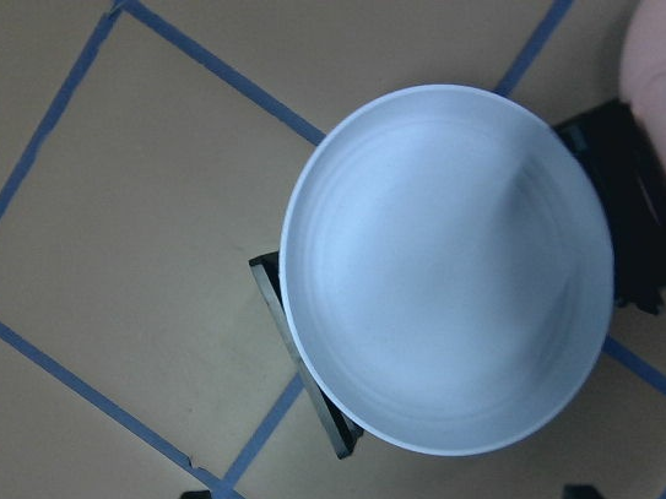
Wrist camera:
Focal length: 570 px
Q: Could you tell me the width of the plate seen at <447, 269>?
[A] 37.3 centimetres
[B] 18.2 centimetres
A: B
